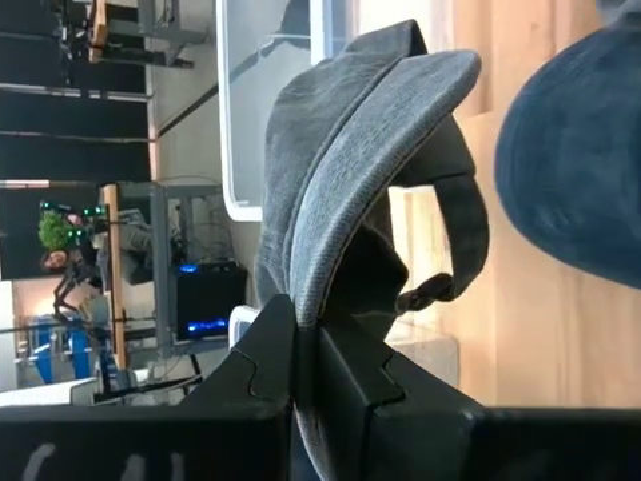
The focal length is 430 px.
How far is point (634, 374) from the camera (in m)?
0.255
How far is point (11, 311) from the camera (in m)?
4.185
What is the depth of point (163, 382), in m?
3.533
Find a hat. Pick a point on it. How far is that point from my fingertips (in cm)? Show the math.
Where the fingertips would meet: at (307, 320), depth: about 11.0 cm
Hat: at (594, 138), depth: about 23.3 cm
Ahead = object depth - fingertip depth = 23.3 - 11.0 = 12.3 cm
Right of the fingertips: about 16.8 cm
Down from the fingertips: about -7.7 cm
Total distance = sqrt(ahead^2 + right^2 + down^2) = sqrt(12.3^2 + 16.8^2 + (-7.7)^2) = 22.2 cm
